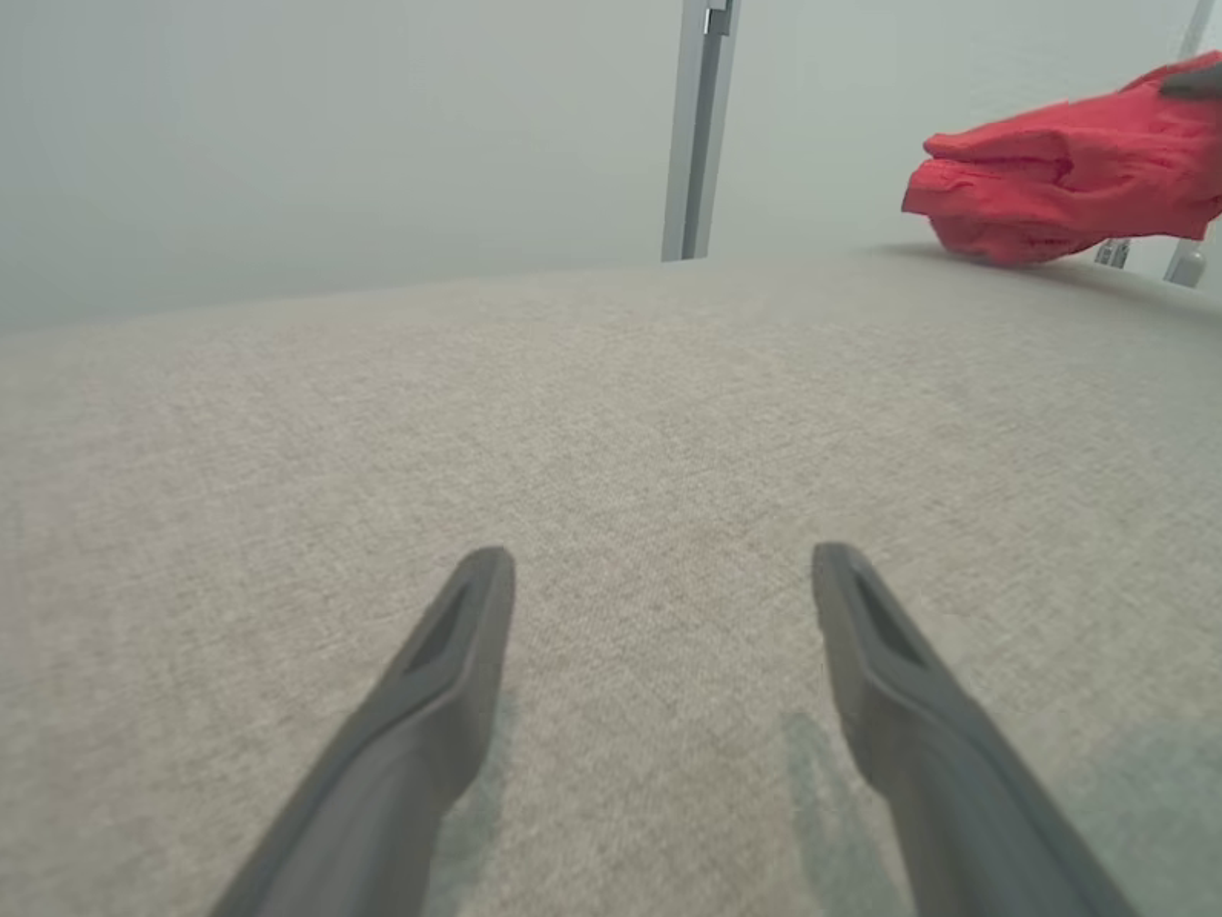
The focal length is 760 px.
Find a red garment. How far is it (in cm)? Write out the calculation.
Position in the image: (1095, 169)
Endpoints: (1057, 105), (1097, 241)
Span in pixels = √((1097 - 1057)² + (241 - 105)²) = 142 px
Physical span ≈ 7.9 cm
Distance = focal length × physical span / span in pixels = 760 × 7.9 / 142 = 42.3 cm
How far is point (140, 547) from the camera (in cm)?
13.4
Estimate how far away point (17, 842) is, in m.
0.086
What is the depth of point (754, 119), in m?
0.757
